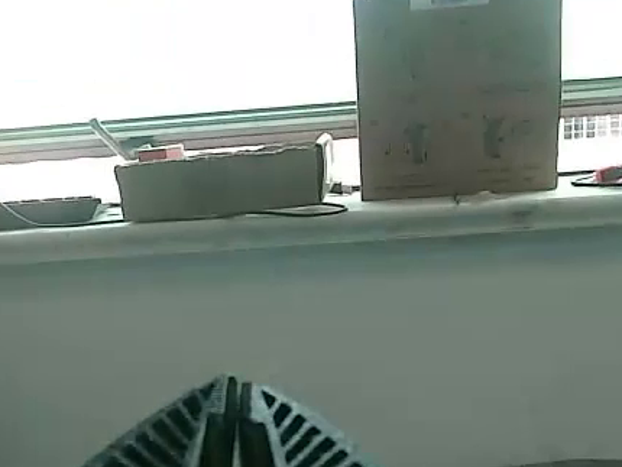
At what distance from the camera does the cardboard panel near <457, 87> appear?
58.4 centimetres

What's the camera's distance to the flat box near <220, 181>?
54.9 centimetres

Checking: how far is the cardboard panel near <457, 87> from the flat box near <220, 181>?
22.3 centimetres

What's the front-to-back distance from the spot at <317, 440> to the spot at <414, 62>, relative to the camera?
47.7 centimetres

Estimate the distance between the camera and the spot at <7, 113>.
90.2 centimetres

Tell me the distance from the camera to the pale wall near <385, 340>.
59.0 centimetres

